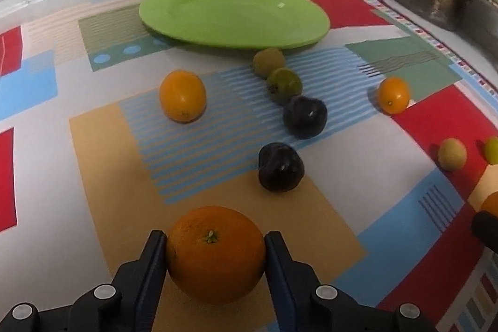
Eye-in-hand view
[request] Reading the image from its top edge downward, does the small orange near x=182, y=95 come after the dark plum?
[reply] no
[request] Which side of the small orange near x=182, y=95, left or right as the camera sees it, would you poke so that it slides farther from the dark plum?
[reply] right
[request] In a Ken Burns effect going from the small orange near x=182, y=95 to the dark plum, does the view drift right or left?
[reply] right
